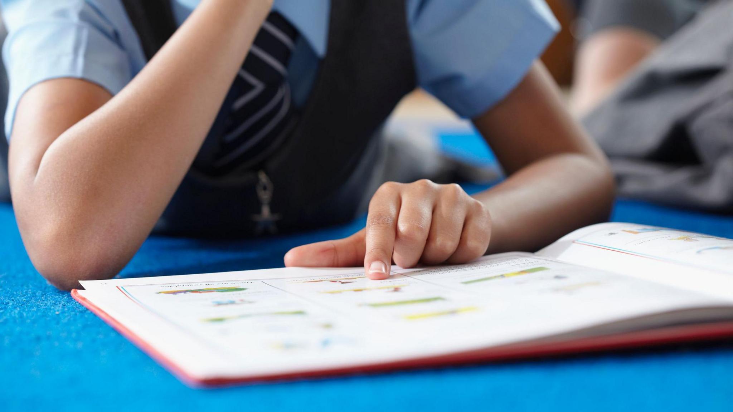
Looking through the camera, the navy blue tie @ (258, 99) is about 85.0 centimeters away.
